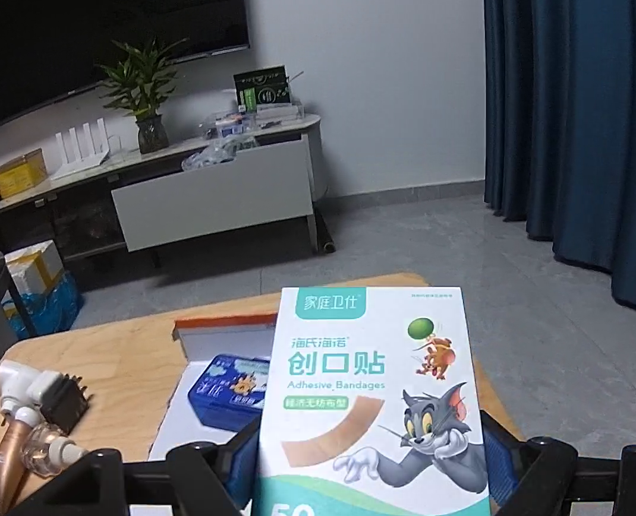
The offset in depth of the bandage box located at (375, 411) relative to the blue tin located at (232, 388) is -21.1 cm.
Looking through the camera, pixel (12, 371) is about 36.3 cm away.
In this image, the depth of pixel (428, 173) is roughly 181.2 cm.
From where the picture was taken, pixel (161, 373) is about 41.5 cm away.
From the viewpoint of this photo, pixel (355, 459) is 10.6 cm away.
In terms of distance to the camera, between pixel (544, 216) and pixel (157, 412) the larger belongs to pixel (544, 216).
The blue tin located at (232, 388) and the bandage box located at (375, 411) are 23.3 cm apart.
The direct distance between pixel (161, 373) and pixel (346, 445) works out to 35.4 cm.
